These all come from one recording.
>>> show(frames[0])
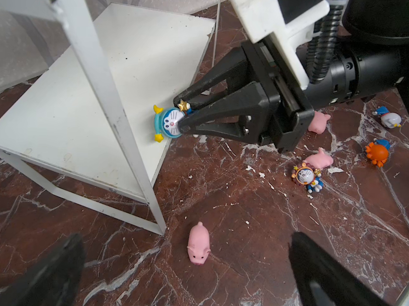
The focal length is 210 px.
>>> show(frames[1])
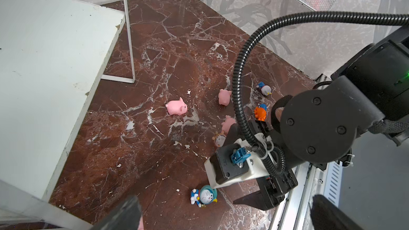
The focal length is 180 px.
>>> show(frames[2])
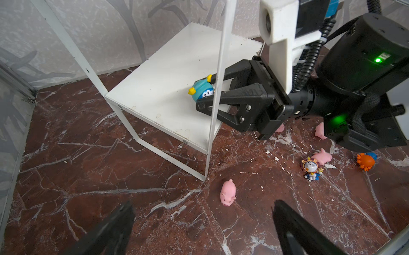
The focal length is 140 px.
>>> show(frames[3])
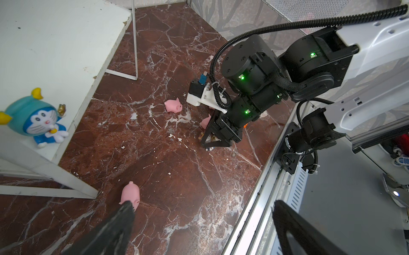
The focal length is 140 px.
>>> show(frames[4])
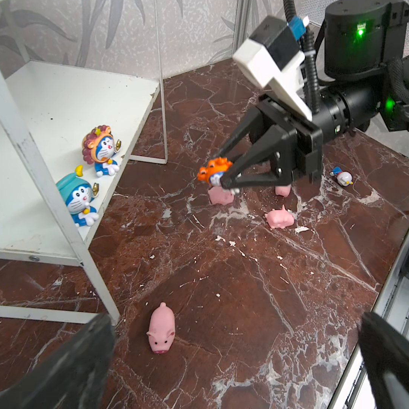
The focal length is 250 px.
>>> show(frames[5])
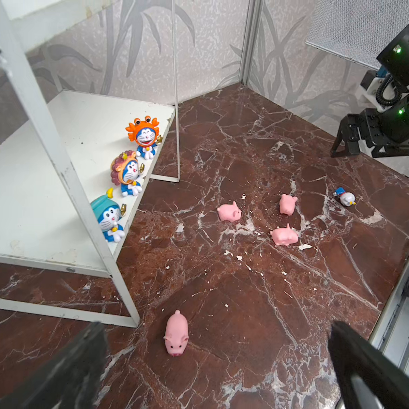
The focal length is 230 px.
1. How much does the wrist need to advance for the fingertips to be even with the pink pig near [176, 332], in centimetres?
Approximately 14.2 centimetres.
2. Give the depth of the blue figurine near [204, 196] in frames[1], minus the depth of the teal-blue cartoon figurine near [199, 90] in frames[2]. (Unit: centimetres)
14.0 centimetres.
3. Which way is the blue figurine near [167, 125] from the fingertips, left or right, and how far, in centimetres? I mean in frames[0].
Left by 1.6 centimetres.
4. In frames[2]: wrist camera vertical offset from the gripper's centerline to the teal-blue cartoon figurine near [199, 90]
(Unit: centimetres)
Up by 4.6 centimetres.
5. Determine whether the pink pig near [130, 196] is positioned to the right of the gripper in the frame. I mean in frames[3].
No.
